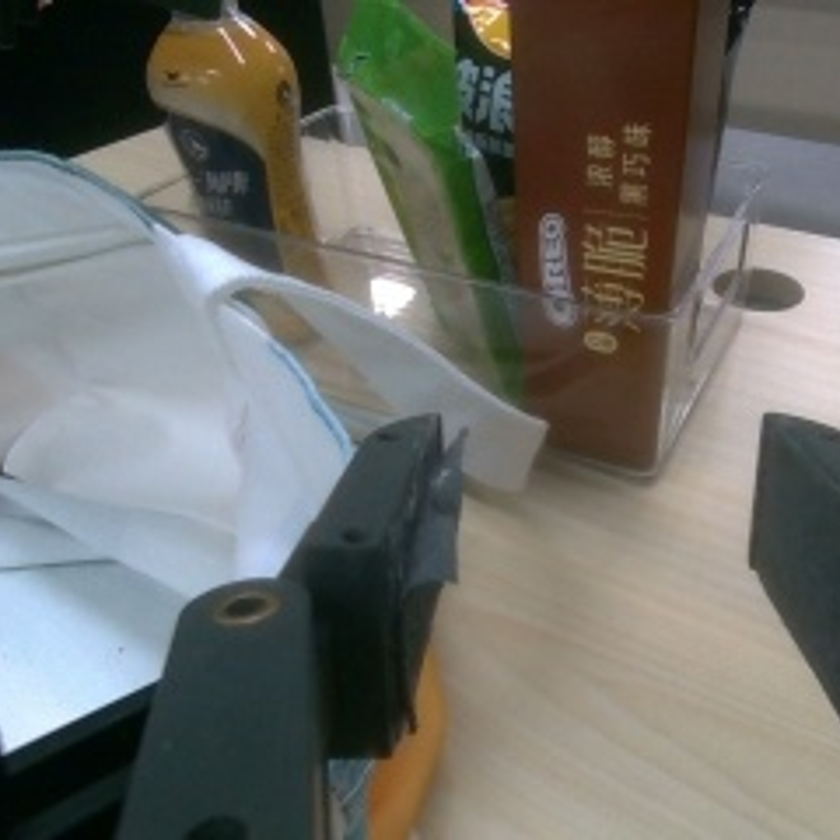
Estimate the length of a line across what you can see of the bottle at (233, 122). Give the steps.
Physical size ≈ 5.3 cm
Edges: (170, 129), (299, 115)
Apparent size = √((299 − 170)² + (129 − 115)²) = 130 px
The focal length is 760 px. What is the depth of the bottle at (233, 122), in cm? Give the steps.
Distance = focal length × physical size ÷ apparent size = 760 × 5.3 ÷ 130 = 31.0 cm
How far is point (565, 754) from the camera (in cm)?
21.8
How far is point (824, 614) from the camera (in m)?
0.084
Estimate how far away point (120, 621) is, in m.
0.252
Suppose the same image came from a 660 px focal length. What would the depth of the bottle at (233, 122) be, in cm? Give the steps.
Distance = focal length × physical size ÷ apparent size = 660 × 5.3 ÷ 130 = 26.9 cm
